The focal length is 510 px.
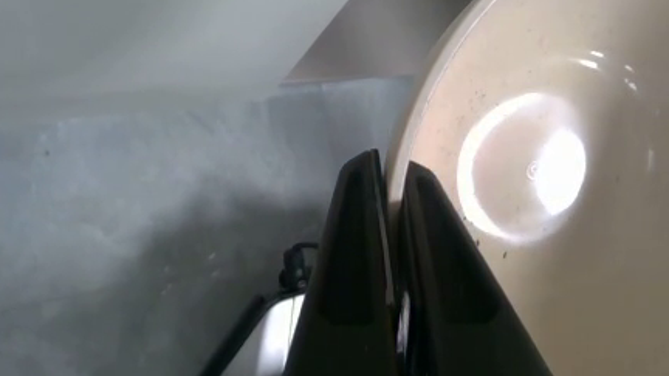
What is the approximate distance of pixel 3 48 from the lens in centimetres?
39.6

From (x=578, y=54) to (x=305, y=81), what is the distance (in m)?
0.615

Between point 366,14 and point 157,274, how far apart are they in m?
0.502

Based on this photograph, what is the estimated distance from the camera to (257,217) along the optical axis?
2.663 ft

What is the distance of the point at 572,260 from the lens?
182mm

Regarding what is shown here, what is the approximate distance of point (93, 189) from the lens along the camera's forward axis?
2.389 ft

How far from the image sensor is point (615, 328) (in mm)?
172

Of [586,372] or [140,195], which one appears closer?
[586,372]

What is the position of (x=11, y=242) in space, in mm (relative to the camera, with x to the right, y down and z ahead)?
(-436, 73, 685)

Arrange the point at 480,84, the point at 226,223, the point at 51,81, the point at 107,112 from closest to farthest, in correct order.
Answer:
the point at 480,84 → the point at 51,81 → the point at 107,112 → the point at 226,223

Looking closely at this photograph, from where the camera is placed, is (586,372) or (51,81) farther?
(51,81)

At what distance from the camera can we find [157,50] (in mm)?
463

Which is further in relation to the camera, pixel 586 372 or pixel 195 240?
pixel 195 240

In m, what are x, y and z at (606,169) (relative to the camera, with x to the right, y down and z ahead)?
(0.098, -0.007, 0.177)

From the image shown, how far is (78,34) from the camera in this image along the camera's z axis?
15.61 inches

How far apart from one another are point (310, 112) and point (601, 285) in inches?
28.31

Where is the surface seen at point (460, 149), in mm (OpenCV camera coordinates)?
(42, -13, 167)

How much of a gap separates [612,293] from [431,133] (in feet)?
0.305

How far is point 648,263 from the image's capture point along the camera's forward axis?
0.175m

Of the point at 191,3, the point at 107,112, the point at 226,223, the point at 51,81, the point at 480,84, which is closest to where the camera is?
the point at 480,84

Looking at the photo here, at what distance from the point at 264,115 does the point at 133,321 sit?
0.373m

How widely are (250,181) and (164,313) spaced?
0.237m

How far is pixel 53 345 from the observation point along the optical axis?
0.692 metres
